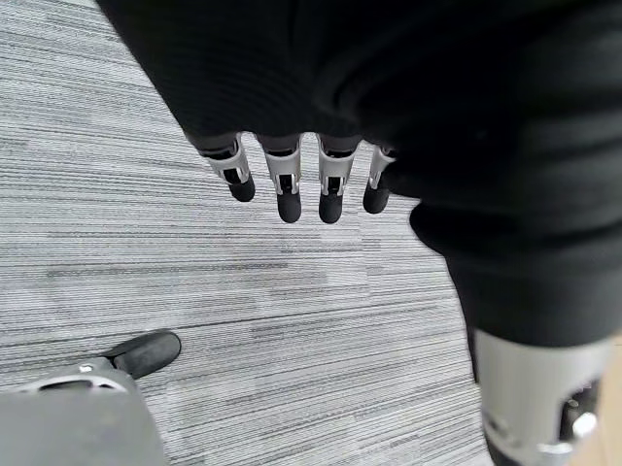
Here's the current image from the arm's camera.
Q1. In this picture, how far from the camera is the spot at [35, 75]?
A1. Somewhere near 20.4 inches.

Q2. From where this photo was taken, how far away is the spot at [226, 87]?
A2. 2.9 inches or so.

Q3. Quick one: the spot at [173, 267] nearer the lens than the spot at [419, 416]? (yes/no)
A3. yes

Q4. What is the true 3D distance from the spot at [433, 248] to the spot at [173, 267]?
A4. The distance is about 22.4 inches.

